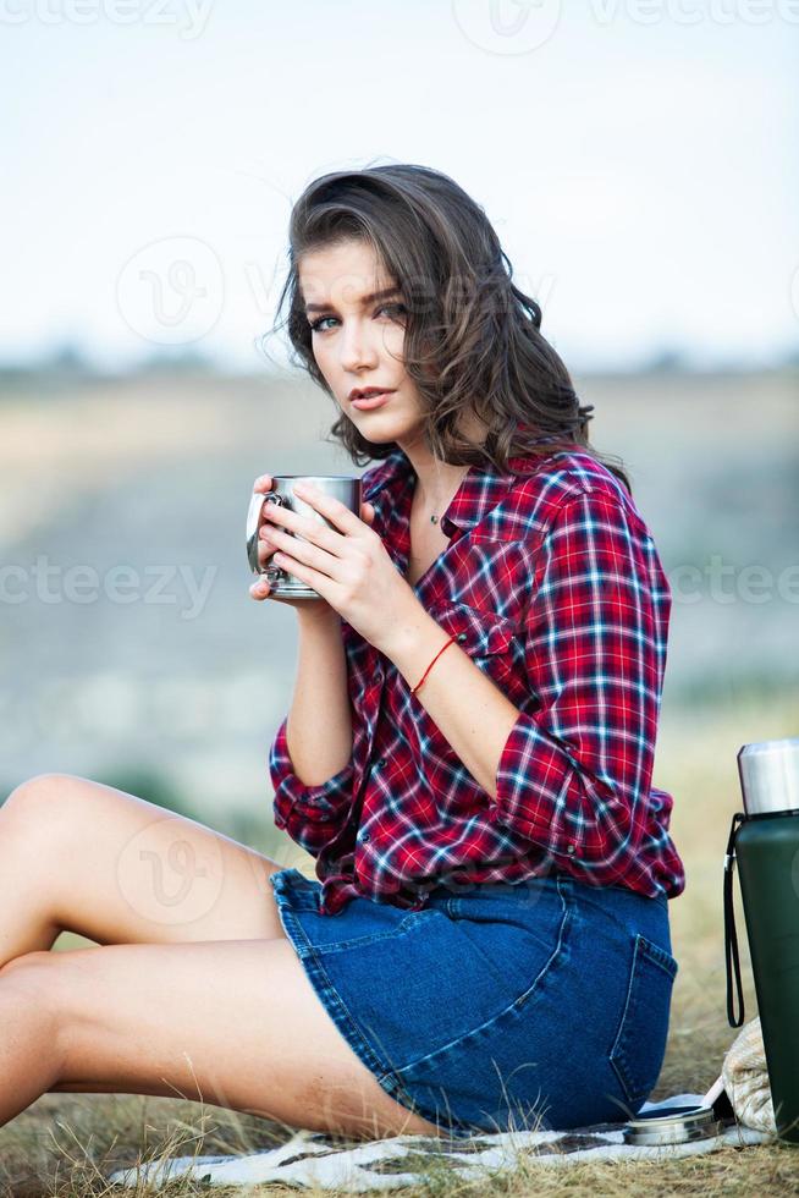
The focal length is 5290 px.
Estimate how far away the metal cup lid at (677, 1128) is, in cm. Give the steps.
Edges: (622, 1133), (719, 1124)
True span ≈ 7.8 cm
Span in the image = √((719 − 622)² + (1133 − 1124)²) = 97 px
Depth = focal length × true span ÷ span in the image = 5290 × 7.8 ÷ 97 = 425.4 cm
